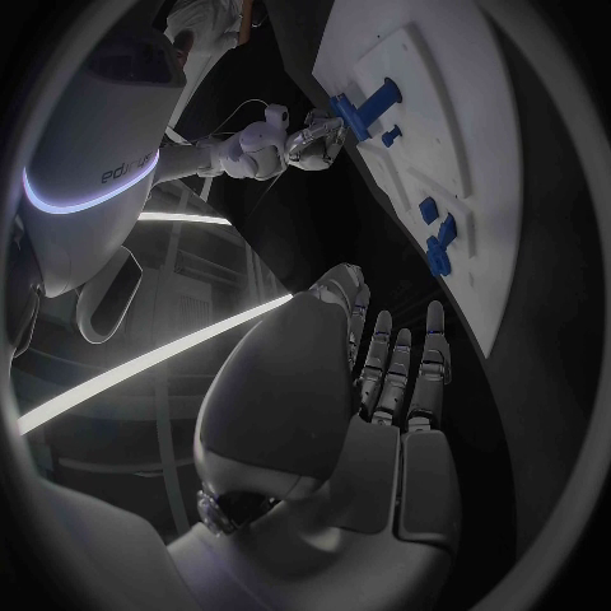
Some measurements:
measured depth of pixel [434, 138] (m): 0.08
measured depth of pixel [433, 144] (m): 0.09
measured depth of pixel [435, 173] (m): 0.12
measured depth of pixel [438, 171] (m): 0.11
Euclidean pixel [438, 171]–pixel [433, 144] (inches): 1
